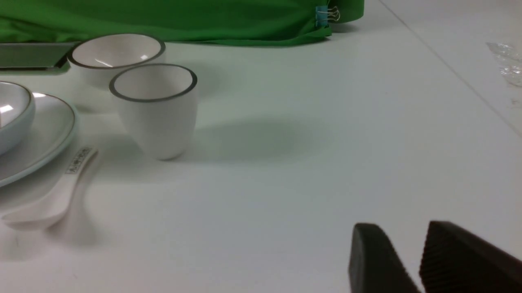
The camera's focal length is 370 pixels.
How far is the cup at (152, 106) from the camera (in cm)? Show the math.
Actual span ≈ 9.4 cm
Opposite edges: (152, 64), (154, 158)
Apparent span = √((154 - 152)² + (158 - 64)²) = 94 px
Distance from the camera = focal length × actual span / apparent span = 370 × 9.4 / 94 = 37.0 cm
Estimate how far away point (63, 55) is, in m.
0.566
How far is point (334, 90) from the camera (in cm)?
50.6
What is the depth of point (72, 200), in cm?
32.8
